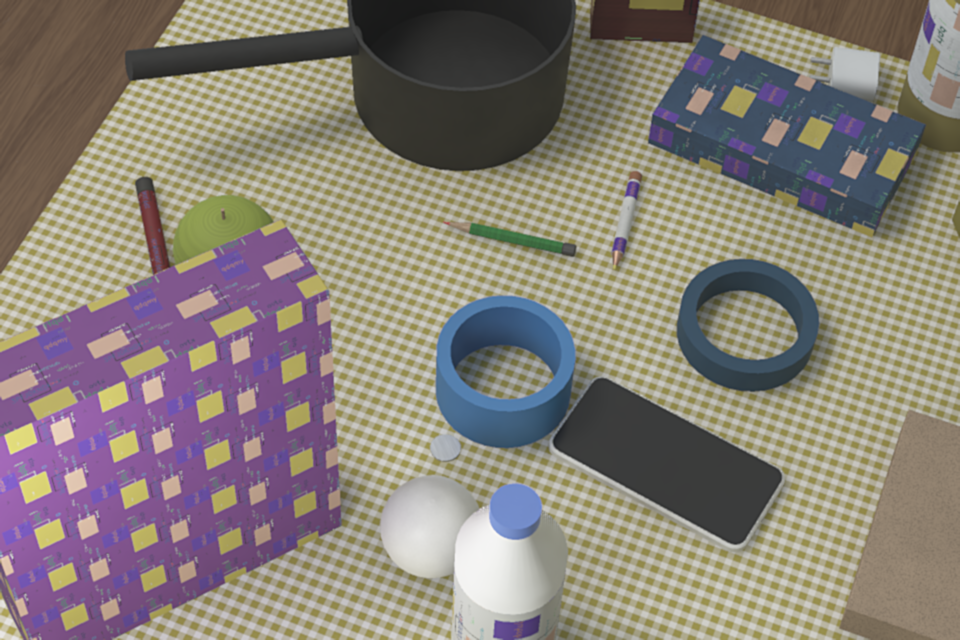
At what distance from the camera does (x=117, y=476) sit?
114.5 centimetres

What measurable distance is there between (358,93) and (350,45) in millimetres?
62

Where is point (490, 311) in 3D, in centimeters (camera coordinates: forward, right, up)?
(139.2, 0.7, 0.6)

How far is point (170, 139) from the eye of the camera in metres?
1.526

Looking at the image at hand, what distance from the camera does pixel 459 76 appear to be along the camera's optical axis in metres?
1.566

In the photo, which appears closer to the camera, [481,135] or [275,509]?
[275,509]

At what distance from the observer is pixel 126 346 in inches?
42.96

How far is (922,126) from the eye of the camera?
151.0cm

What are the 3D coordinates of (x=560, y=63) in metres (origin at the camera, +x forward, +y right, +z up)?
(1.477, 0.059, 0.189)

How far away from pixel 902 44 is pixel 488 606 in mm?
1883

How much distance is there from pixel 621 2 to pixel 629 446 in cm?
38.3

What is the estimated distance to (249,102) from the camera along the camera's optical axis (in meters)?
1.549

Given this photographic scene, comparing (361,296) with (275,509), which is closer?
(275,509)

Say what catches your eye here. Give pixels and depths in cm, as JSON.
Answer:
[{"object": "plug", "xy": [852, 72], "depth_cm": 155.5}, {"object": "coin", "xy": [445, 448], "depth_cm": 137.6}]

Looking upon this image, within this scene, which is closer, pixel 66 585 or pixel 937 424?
pixel 66 585

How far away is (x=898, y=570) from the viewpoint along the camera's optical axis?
1302 mm

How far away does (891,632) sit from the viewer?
128.9 cm

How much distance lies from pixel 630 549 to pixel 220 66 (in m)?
0.449
